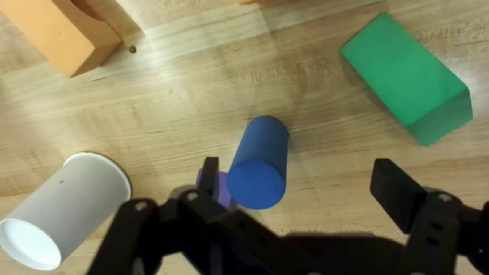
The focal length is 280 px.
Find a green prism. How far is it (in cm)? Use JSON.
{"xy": [423, 94], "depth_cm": 16.1}
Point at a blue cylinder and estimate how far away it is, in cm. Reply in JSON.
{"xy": [257, 174], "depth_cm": 16.8}
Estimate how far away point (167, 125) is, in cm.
26.2
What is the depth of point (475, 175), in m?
0.230
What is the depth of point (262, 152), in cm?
17.4
